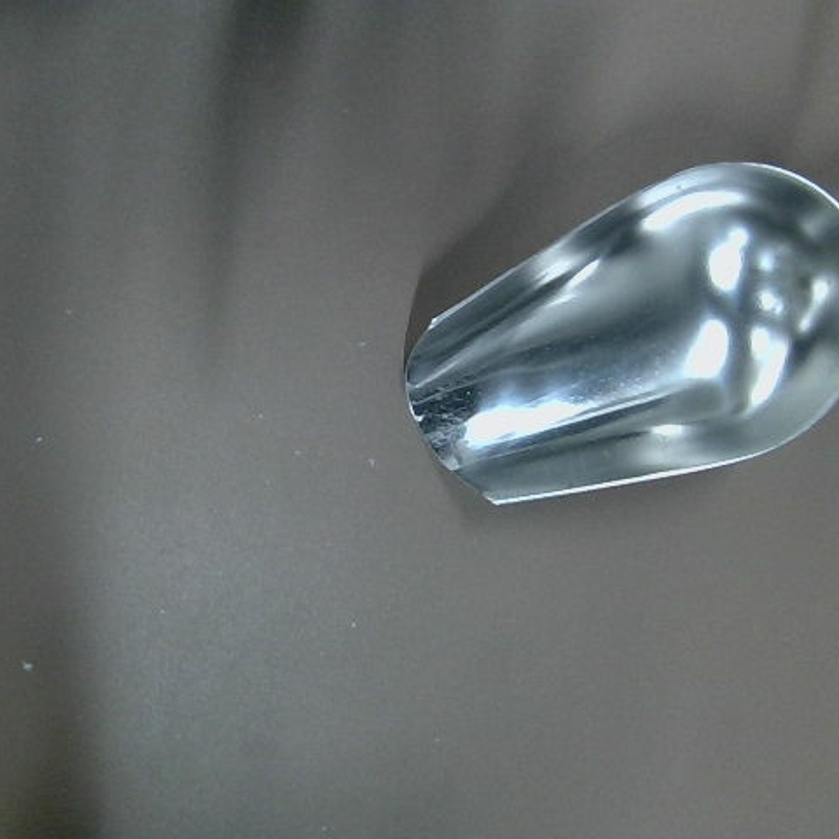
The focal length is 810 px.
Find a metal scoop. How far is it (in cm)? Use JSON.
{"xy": [675, 339], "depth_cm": 26.9}
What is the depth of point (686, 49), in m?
0.277
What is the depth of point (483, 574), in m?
0.306
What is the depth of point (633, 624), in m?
0.319
